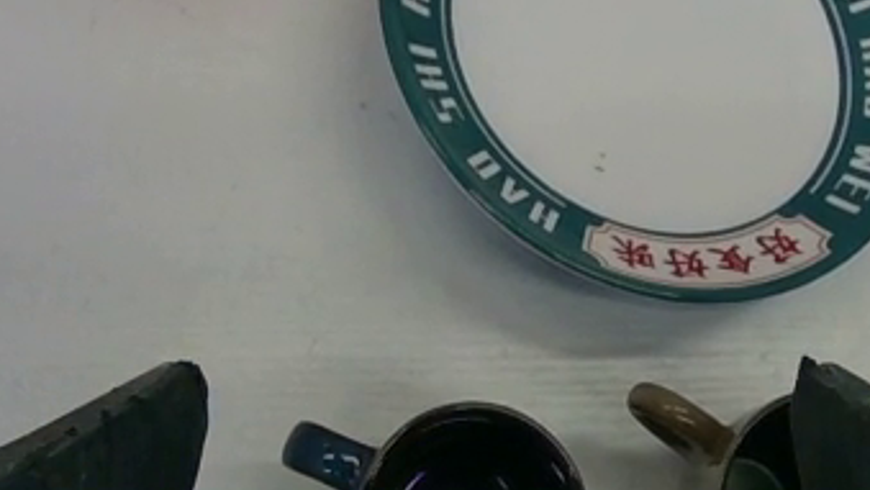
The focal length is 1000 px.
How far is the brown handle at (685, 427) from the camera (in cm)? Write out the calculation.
Real size ≈ 3.1 cm
Edges: (632, 392), (724, 453)
Size in pixels = √((724 − 632)² + (453 − 392)²) = 110 px
Depth = focal length × real size ÷ size in pixels = 1000 × 3.1 ÷ 110 = 28.2 cm
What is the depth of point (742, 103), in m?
0.363
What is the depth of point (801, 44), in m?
0.374
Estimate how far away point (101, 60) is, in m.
0.362
